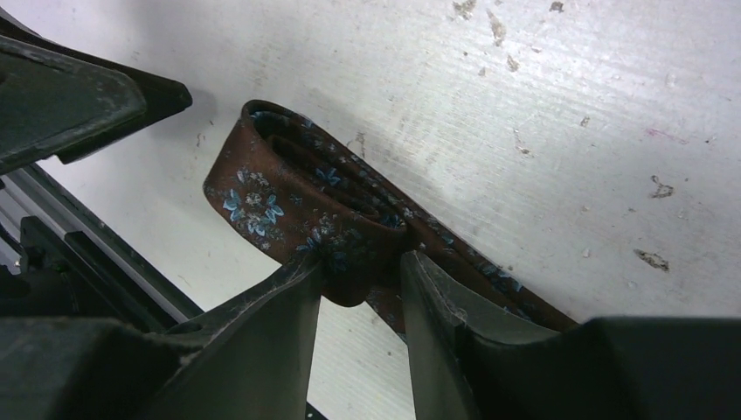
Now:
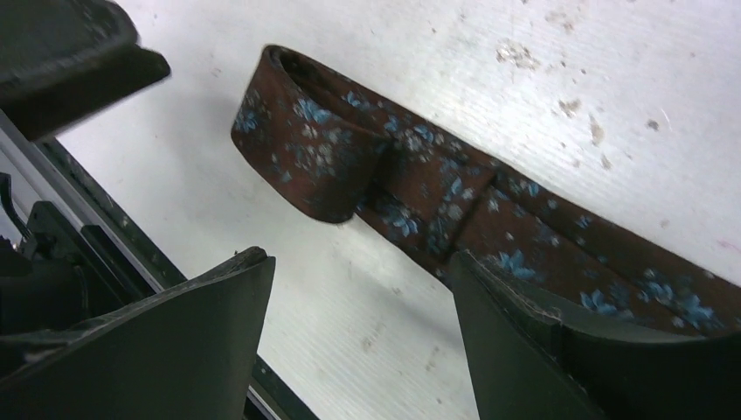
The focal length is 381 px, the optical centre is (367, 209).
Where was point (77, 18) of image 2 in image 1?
moved
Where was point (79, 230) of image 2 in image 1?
[63, 238]
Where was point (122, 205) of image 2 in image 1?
[95, 212]
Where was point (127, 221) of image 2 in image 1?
[103, 224]
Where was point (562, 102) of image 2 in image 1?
[460, 7]
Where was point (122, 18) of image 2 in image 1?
moved
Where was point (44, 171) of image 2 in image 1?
[29, 188]
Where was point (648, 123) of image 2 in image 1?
[556, 9]
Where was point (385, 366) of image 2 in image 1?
[339, 325]
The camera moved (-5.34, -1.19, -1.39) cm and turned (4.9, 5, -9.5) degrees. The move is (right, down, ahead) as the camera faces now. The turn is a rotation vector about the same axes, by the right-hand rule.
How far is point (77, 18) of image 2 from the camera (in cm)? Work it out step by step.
Match in image 1: it moved, so can't triangulate
Depth ≈ 10.9 cm
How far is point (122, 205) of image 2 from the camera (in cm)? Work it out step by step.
Match in image 1: (95, 212)
Lens distortion: small
Without the rotation = (95, 212) rotated by (-4.9, -5, 9.5) degrees = (42, 195)
Shift in x = 42 - 122 = -80 px
Pixels from centre = 42 - 367 = -325 px
Depth = (focal length × move right - pixels from centre × move ahead) / shift = (381 × (-5.34) - (-325) × (-1.39)) / (-80) = (-2034.54 - 451.75) / (-80) = -2486.29 / (-80) = 31.1 cm
